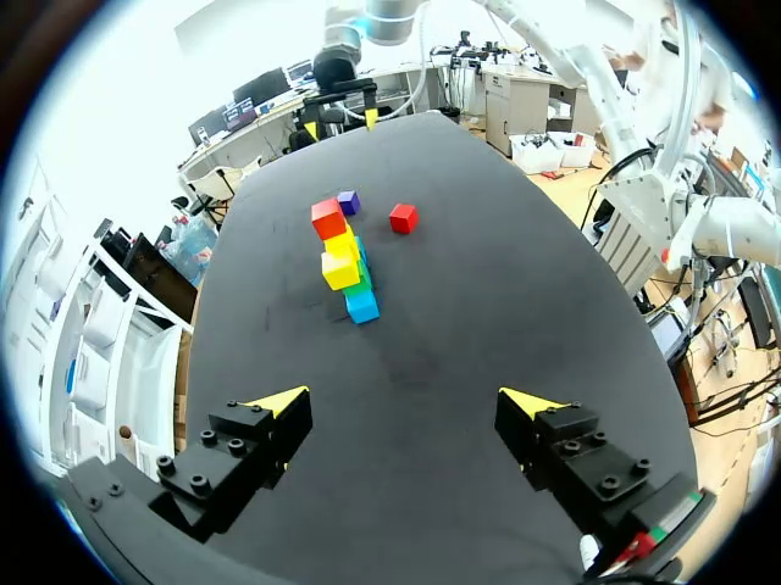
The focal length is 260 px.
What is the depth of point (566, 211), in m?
1.391
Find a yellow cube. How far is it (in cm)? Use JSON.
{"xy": [339, 268], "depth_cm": 24.3}
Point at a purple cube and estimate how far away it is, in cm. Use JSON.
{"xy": [348, 200], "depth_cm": 40.4}
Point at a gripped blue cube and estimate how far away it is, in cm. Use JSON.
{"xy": [361, 305], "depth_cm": 28.6}
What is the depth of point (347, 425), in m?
0.246
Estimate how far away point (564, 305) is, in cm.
27.5
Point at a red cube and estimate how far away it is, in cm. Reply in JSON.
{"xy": [330, 222], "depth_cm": 25.0}
